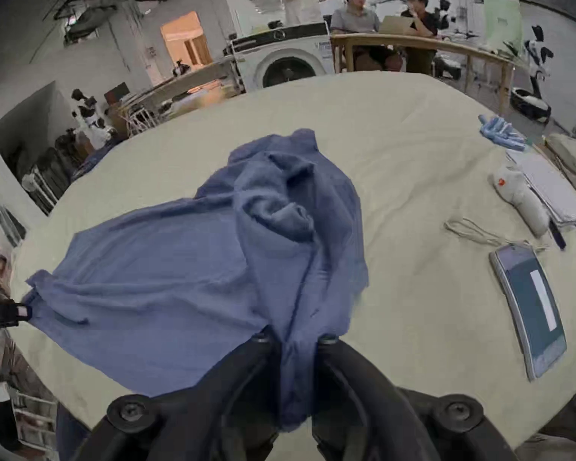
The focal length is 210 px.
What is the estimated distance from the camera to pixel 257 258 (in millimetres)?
155

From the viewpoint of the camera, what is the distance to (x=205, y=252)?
0.663 ft

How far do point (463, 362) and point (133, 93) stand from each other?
7.030 m

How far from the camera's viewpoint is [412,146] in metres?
0.326

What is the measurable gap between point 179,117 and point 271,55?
27.07 inches

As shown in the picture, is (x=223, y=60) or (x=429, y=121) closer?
(x=429, y=121)

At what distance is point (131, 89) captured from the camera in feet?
13.105

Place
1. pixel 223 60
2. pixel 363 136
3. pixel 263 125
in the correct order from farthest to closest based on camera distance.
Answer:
pixel 223 60
pixel 263 125
pixel 363 136

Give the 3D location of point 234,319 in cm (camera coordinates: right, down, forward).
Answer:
(-4.0, 6.6, 14.8)

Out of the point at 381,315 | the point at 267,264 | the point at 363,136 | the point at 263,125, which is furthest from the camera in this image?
the point at 263,125

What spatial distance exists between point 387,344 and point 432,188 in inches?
8.66

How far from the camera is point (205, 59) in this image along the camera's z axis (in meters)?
4.433

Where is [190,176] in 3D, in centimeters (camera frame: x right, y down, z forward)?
(-20.2, -11.1, 40.6)

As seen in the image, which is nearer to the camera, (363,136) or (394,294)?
(394,294)

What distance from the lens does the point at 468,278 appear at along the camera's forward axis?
0.171m

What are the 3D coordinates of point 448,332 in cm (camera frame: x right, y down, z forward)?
(14.8, 9.4, 14.7)

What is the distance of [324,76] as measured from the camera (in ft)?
2.580

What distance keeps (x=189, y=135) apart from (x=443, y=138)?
68.9cm

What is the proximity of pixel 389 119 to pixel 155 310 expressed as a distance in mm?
548

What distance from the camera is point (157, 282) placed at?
20.6 centimetres

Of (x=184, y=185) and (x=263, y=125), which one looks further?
(x=263, y=125)

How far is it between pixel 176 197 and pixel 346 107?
457 millimetres

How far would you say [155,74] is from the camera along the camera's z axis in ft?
13.455
